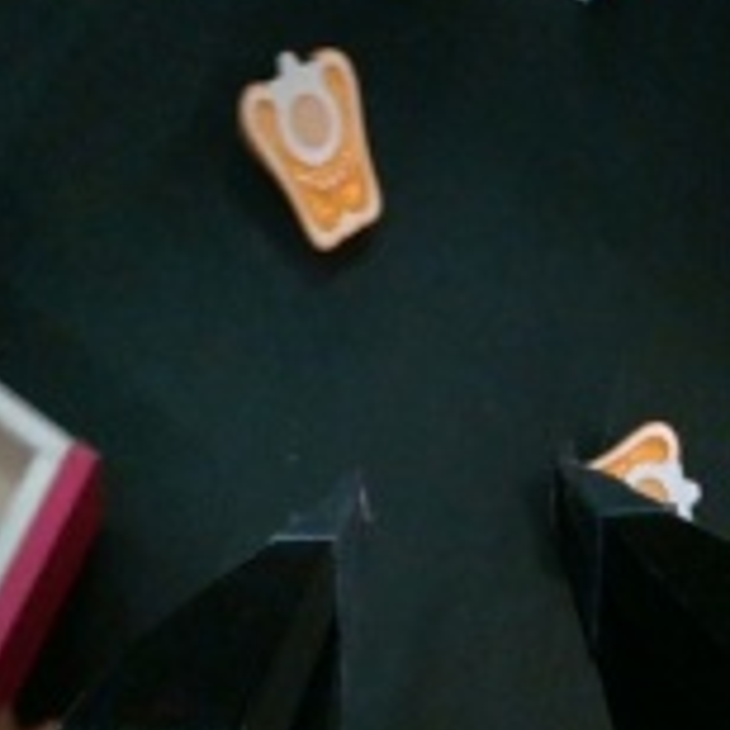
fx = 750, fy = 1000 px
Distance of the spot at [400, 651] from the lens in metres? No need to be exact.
0.28 metres or so.
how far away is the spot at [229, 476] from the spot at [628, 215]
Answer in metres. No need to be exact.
Straight line: 0.21 metres.
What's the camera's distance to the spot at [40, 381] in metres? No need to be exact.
It's 0.27 metres away.
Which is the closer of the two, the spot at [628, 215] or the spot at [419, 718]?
The spot at [419, 718] is nearer.
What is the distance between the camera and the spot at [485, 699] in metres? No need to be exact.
Depth: 0.29 metres.
